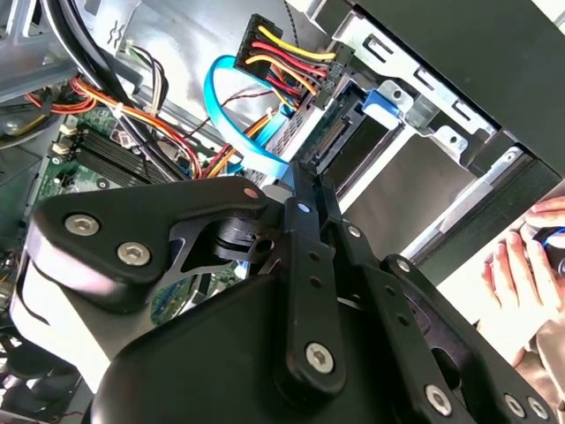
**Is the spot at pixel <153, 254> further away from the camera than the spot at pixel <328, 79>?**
No.

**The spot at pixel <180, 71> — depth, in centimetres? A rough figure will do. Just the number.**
29

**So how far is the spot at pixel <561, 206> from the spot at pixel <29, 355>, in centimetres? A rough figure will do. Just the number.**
52

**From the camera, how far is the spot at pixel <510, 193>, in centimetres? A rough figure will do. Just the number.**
16

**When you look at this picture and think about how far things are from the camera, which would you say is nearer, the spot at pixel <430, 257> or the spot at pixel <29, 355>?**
spot at pixel <430, 257>

